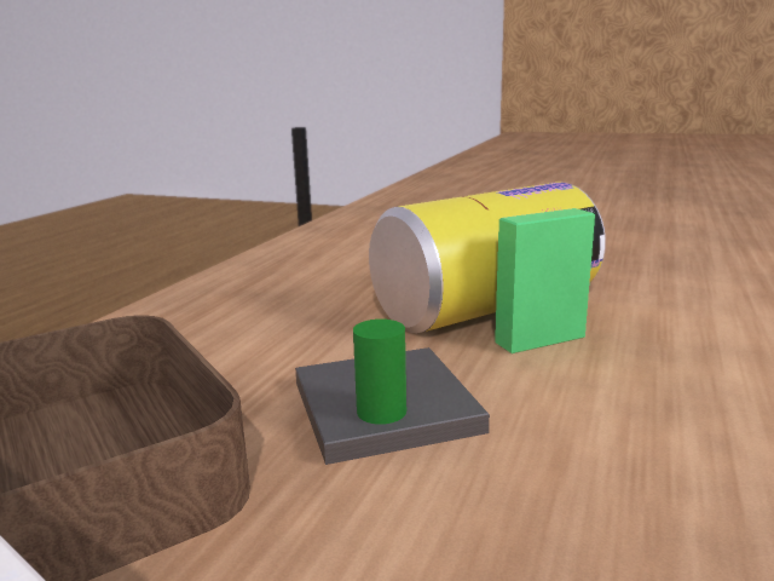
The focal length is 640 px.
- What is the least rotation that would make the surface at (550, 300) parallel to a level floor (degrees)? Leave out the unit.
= 90
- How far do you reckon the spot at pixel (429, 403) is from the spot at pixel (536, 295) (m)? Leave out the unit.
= 0.088
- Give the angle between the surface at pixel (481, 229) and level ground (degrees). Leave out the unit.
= 48
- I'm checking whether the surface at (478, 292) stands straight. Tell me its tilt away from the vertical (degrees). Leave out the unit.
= 13
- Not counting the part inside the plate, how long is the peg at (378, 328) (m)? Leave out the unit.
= 0.034
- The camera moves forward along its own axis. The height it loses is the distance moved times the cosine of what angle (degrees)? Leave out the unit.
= 71
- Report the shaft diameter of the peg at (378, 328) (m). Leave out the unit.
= 0.019
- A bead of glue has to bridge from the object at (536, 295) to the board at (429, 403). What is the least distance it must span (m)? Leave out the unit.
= 0.040
